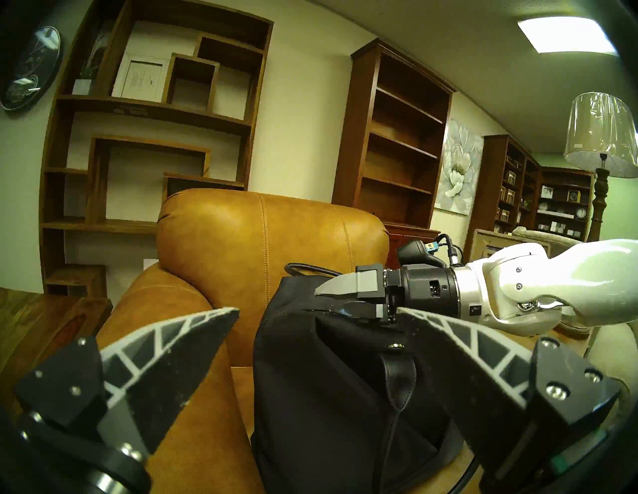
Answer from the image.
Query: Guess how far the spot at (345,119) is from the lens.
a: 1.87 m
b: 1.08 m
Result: a
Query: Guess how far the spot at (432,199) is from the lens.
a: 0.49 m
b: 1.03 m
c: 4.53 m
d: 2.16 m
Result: d
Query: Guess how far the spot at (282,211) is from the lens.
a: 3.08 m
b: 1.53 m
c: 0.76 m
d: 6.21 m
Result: c
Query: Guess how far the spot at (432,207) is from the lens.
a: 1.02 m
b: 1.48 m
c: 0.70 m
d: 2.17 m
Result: d
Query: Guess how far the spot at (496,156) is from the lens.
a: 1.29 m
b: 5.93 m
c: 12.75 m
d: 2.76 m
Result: d
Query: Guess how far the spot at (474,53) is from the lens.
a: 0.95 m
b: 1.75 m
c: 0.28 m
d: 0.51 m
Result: b
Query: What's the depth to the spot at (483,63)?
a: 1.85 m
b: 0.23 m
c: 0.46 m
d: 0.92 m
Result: a
